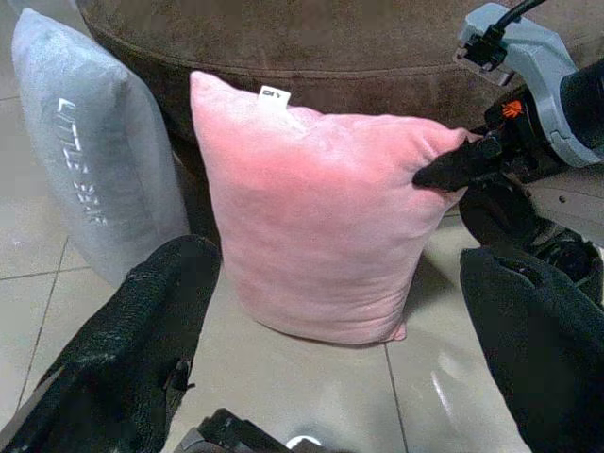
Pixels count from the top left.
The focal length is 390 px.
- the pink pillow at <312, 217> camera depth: 14.5 inches
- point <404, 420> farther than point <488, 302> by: 18.5 inches
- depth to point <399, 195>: 13.3 inches
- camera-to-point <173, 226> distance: 20.9 inches
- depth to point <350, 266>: 16.2 inches
